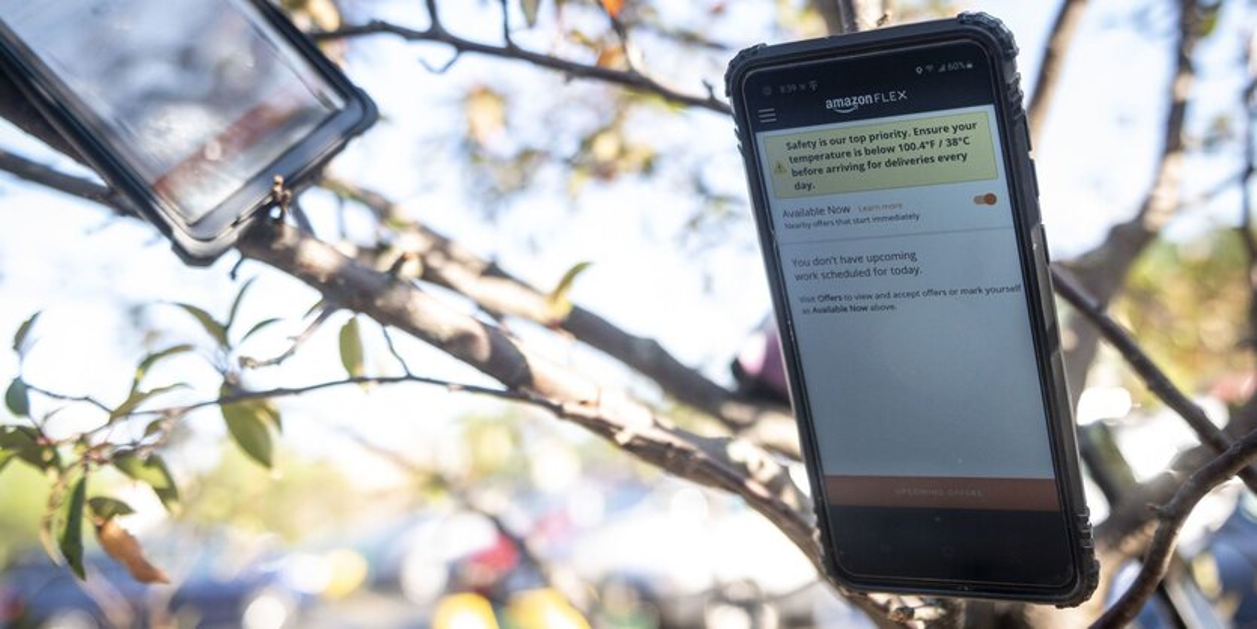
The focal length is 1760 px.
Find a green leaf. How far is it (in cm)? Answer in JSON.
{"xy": [74, 528], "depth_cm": 58.6}
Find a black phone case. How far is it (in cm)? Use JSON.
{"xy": [1028, 256], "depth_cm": 48.9}
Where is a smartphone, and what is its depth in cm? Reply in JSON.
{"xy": [917, 307], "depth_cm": 50.6}
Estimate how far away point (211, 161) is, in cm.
56.5
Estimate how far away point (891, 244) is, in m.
0.505
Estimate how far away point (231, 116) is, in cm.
58.1
